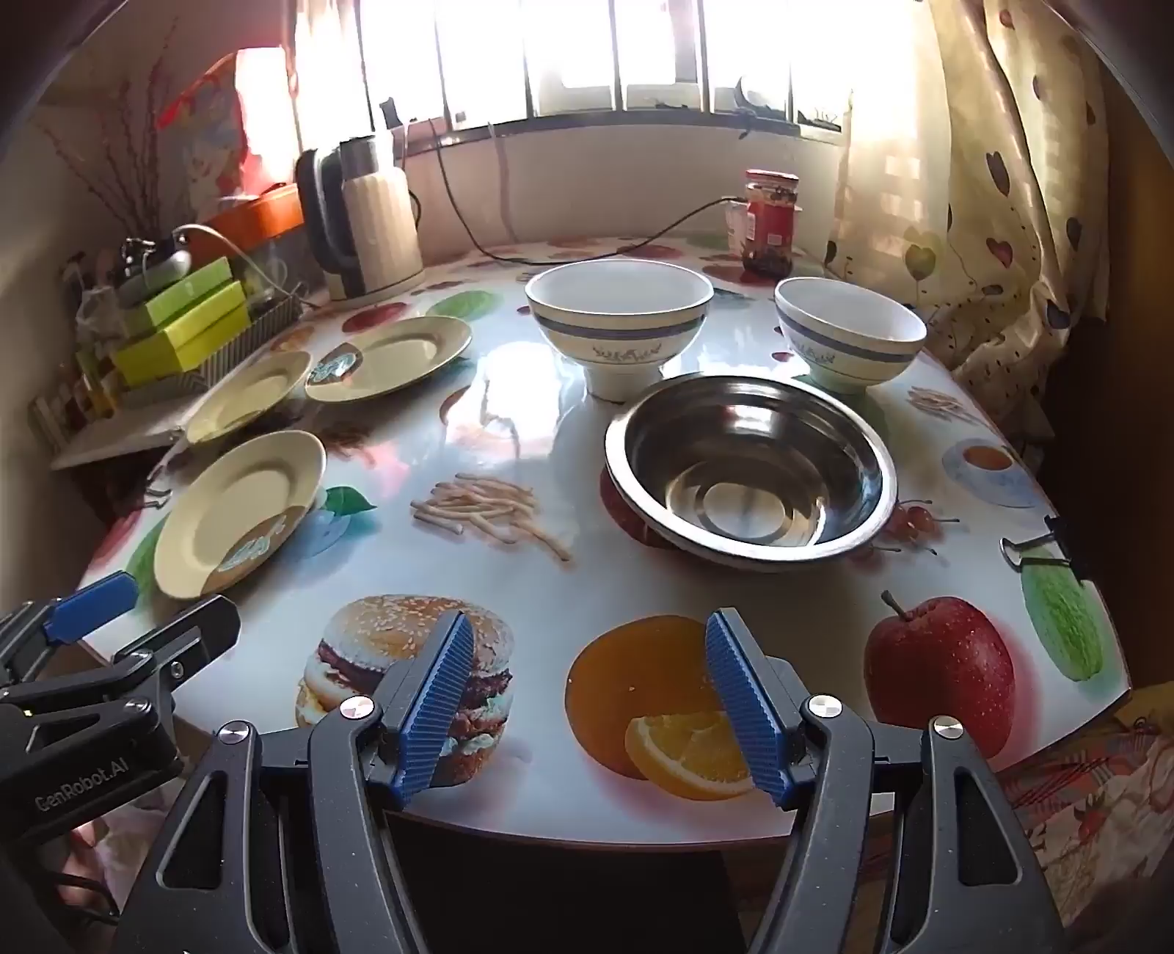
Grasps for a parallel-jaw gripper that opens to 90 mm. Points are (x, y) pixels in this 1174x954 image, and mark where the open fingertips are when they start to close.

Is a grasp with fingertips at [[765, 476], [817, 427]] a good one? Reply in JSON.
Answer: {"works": true}

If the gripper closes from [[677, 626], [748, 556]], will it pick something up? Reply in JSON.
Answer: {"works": true}

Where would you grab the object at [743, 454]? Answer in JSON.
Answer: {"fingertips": [[766, 492], [912, 525]]}

